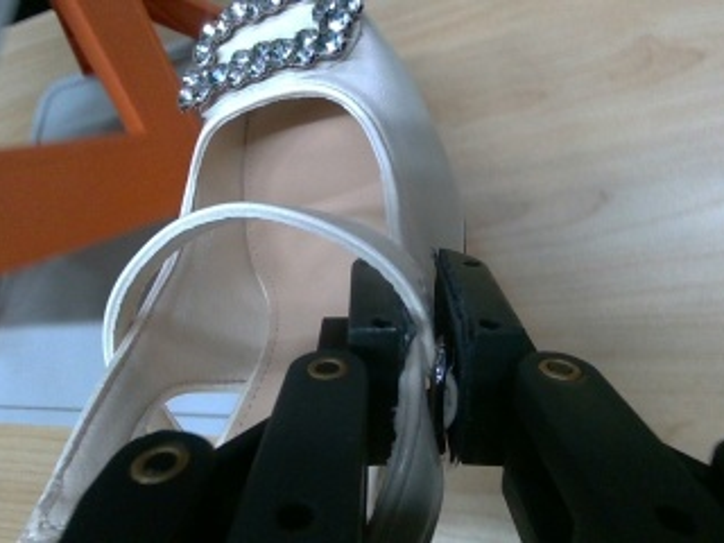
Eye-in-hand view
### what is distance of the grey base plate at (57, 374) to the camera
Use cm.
about 30.4 cm

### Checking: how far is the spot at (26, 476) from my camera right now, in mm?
about 298 mm

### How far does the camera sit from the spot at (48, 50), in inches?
about 16.6 in

